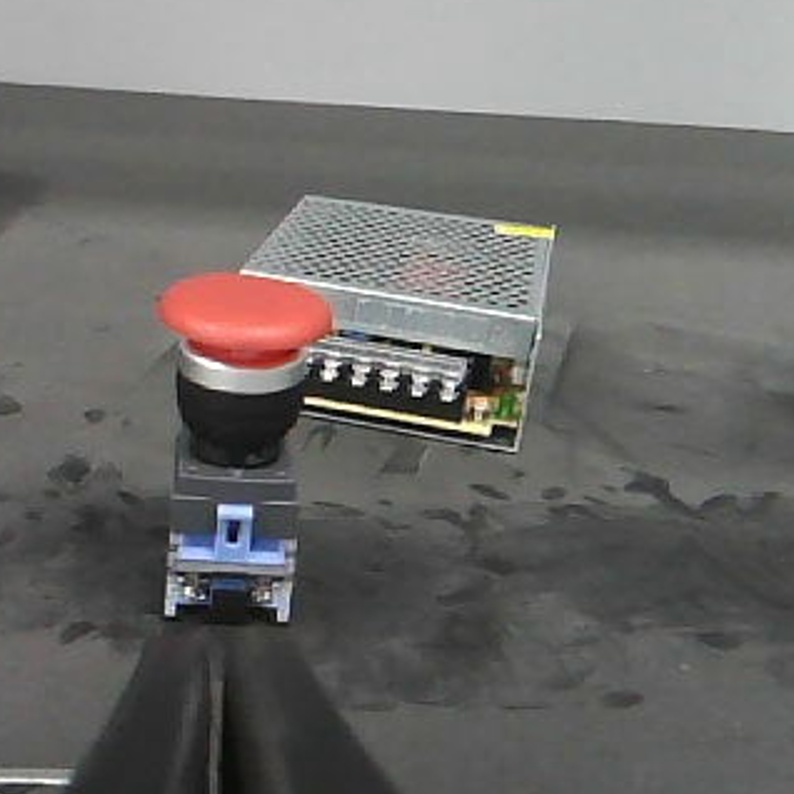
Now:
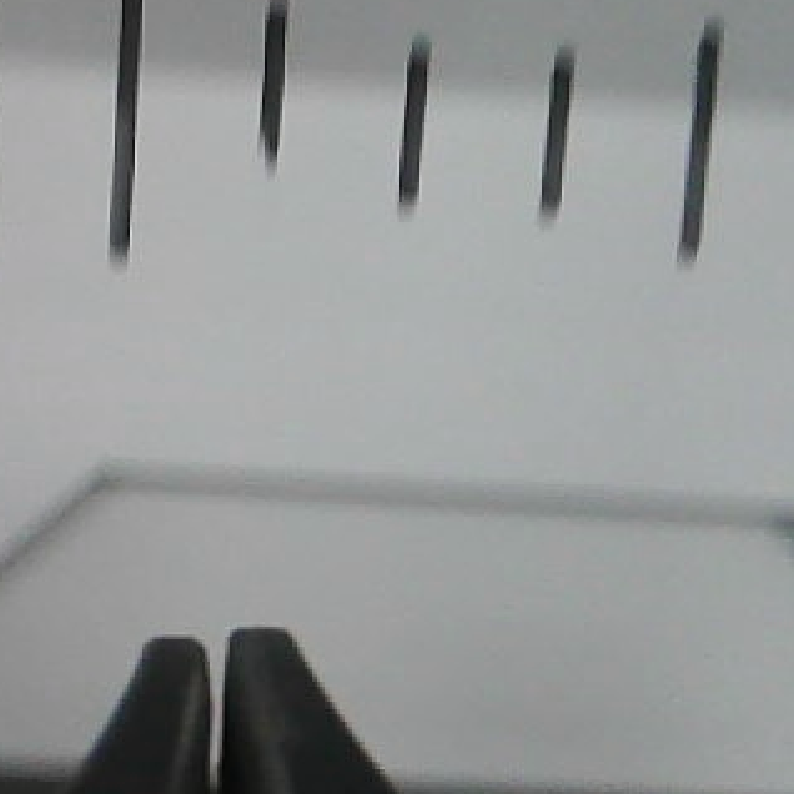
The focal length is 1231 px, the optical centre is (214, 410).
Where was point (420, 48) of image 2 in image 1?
out of view
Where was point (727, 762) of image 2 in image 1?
out of view
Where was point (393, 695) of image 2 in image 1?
[463, 0]
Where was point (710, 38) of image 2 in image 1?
out of view
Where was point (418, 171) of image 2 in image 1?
out of view
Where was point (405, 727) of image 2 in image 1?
[473, 39]
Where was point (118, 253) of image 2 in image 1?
out of view
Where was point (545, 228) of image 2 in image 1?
out of view
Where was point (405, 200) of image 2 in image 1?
out of view
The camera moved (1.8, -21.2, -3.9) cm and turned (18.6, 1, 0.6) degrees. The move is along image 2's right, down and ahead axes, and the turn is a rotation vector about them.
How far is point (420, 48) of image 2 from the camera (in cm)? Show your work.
Same point in image 1: out of view, so can't triangulate
Depth by eye ≈ 85.7 cm
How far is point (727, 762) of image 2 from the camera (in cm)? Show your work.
Same point in image 1: out of view, so can't triangulate
Depth by eye ≈ 94.2 cm
